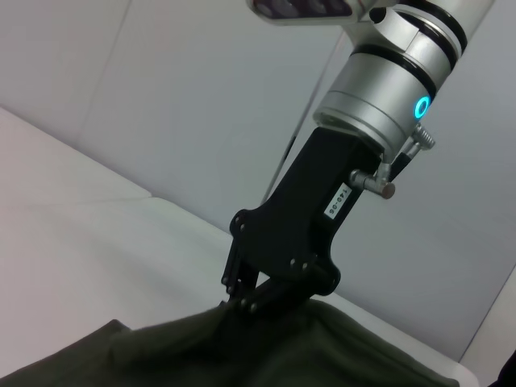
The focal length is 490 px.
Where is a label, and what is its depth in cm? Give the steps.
Location: (334, 207)
Edge pixels: (328, 216), (347, 186)
Size in the image = sqrt((347 - 328)^2 + (216 - 186)^2) = 36 px
True size ≈ 2.4 cm
Distance = focal length * true size / size in the image = 490 * 2.4 / 36 = 32.7 cm
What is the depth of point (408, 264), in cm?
75.9
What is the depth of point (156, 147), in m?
0.877
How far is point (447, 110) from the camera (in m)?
0.724
